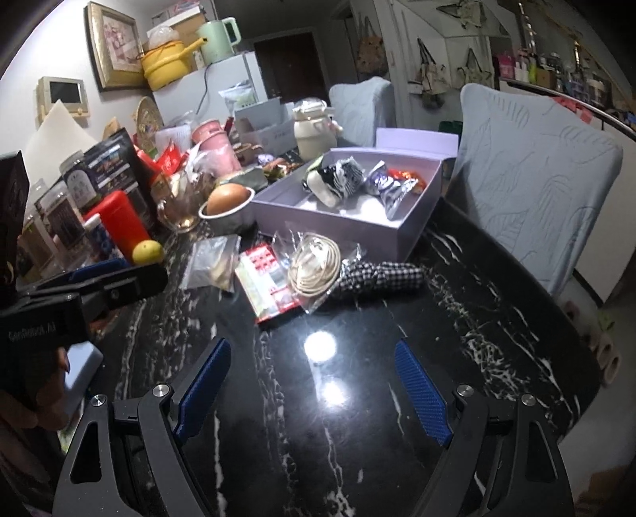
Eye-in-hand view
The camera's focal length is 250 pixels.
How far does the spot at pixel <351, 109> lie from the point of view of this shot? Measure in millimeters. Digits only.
728
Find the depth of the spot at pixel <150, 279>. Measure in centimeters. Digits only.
11.8
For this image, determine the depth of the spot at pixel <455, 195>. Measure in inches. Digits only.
21.3
